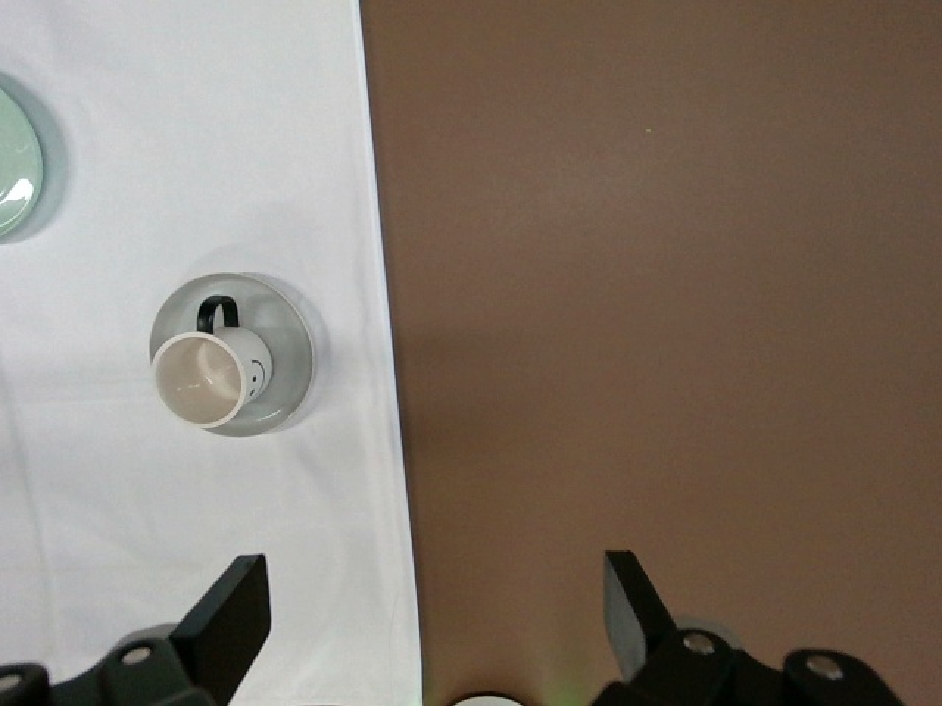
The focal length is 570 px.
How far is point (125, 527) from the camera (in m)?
0.687
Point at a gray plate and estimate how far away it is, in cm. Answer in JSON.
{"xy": [267, 312], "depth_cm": 62.8}
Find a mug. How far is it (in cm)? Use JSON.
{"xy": [211, 371], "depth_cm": 62.5}
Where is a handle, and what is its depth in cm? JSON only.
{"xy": [208, 309], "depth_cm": 58.0}
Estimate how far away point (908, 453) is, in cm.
62.2
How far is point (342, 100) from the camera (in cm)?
58.9
